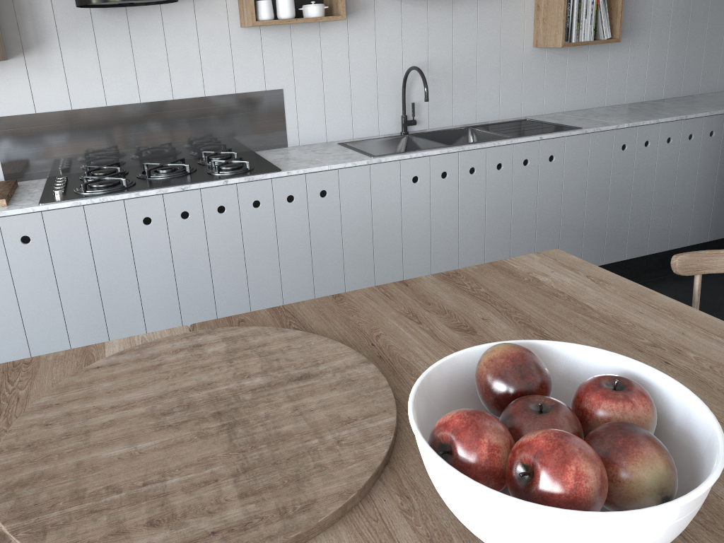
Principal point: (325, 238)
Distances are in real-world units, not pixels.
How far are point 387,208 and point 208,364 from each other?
6.24 ft

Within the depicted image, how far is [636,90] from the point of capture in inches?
154

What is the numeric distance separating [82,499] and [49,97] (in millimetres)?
2426

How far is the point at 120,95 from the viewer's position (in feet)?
9.56

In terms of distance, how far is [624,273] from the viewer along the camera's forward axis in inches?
140

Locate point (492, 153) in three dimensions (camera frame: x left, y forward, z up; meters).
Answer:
(-0.80, 3.02, 0.41)

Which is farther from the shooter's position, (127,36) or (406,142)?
(406,142)

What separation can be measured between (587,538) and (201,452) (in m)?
0.52

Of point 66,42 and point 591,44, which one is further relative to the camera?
point 591,44

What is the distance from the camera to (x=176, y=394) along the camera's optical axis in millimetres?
1020

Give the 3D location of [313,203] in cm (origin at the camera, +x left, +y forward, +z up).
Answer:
(6, 277, 15)

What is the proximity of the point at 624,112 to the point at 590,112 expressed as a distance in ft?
0.61

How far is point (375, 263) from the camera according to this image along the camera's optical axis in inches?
117

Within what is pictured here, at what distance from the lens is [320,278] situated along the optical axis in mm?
2892

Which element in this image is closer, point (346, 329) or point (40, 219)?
point (346, 329)

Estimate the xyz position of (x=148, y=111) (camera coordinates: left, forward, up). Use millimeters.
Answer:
(848, 2971, 602)

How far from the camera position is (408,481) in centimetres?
82

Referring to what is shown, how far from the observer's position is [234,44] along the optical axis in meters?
3.02

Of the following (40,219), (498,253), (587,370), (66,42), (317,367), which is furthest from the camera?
(498,253)

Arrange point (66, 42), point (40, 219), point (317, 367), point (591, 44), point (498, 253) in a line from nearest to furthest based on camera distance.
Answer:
point (317, 367) < point (40, 219) < point (66, 42) < point (498, 253) < point (591, 44)

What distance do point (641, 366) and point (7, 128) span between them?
2801 millimetres

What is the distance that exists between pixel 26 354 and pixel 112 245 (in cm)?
56

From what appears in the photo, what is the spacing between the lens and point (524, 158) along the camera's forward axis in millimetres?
3088
